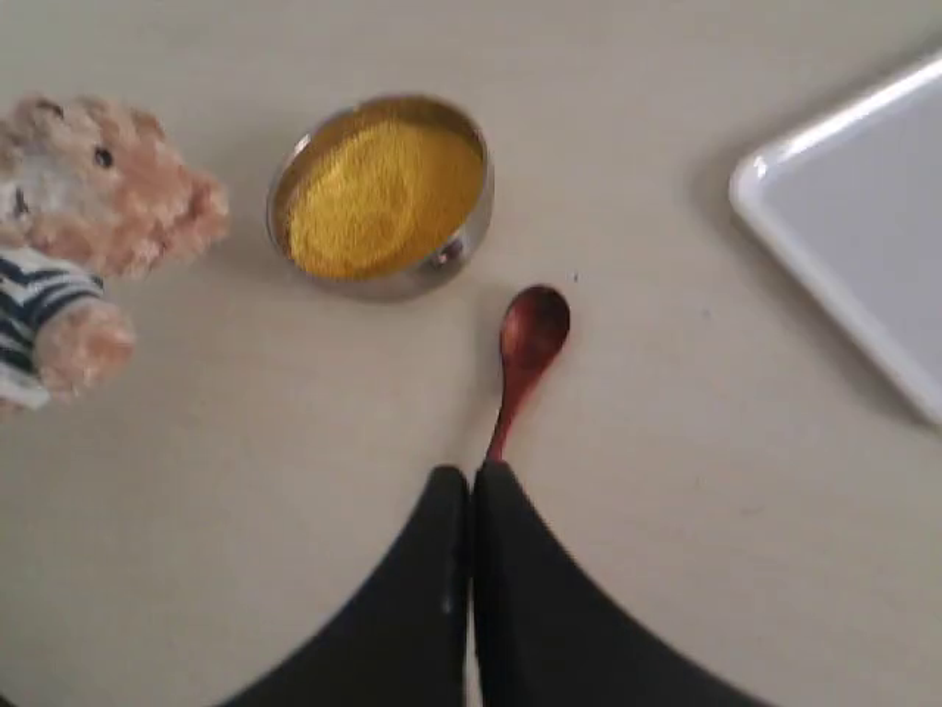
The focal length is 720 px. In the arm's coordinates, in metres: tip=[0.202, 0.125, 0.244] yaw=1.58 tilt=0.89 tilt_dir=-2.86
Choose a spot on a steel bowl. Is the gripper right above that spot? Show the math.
Steel bowl: at (436, 268)
Going straight down, the gripper lands at: (627, 640)
Offset right in the picture ~ -0.082 m
Offset up in the picture ~ 0.187 m
Picture right, in the arm's axes = (cos(yaw), sin(yaw)) = (cos(1.58), sin(1.58)) = (-0.009, 1.000)
Picture up, in the arm's axes = (-sin(yaw), cos(yaw)) = (-1.000, -0.009)
Move = offset right * picture right + offset up * picture up = -0.082 * (-0.009, 1.000) + 0.187 * (-1.000, -0.009) = (-0.186, -0.084) m
New position = tip + move = (0.202, 0.125) + (-0.186, -0.084) = (0.016, 0.041) m
Length of the move = sqrt((-0.186)**2 + (-0.084)**2) = 0.204 m
Lined up (within 0.02 m)? 0.204 >= 0.02, so no
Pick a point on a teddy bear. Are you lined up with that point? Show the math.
Teddy bear: at (103, 202)
Going straight down, the gripper lands at: (627, 640)
Offset right in the picture ~ -0.251 m
Offset up in the picture ~ 0.215 m
Picture right, in the arm's axes = (cos(yaw), sin(yaw)) = (cos(1.58), sin(1.58)) = (-0.009, 1.000)
Picture up, in the arm's axes = (-sin(yaw), cos(yaw)) = (-1.000, -0.009)
Move = offset right * picture right + offset up * picture up = -0.251 * (-0.009, 1.000) + 0.215 * (-1.000, -0.009) = (-0.213, -0.253) m
New position = tip + move = (0.202, 0.125) + (-0.213, -0.253) = (-0.011, -0.128) m
Length of the move = sqrt((-0.213)**2 + (-0.253)**2) = 0.331 m
Lined up (within 0.02 m)? 0.331 >= 0.02, so no
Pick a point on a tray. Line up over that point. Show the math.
Tray: at (839, 198)
Going straight down, the gripper lands at: (627, 640)
Offset right in the picture ~ 0.136 m
Offset up in the picture ~ 0.225 m
Picture right, in the arm's axes = (cos(yaw), sin(yaw)) = (cos(1.58), sin(1.58)) = (-0.009, 1.000)
Picture up, in the arm's axes = (-sin(yaw), cos(yaw)) = (-1.000, -0.009)
Move = offset right * picture right + offset up * picture up = 0.136 * (-0.009, 1.000) + 0.225 * (-1.000, -0.009) = (-0.226, 0.134) m
New position = tip + move = (0.202, 0.125) + (-0.226, 0.134) = (-0.024, 0.259) m
Length of the move = sqrt((-0.226)**2 + 0.134**2) = 0.263 m
Lined up before the move (within 0.02 m)? 0.263 >= 0.02, so no
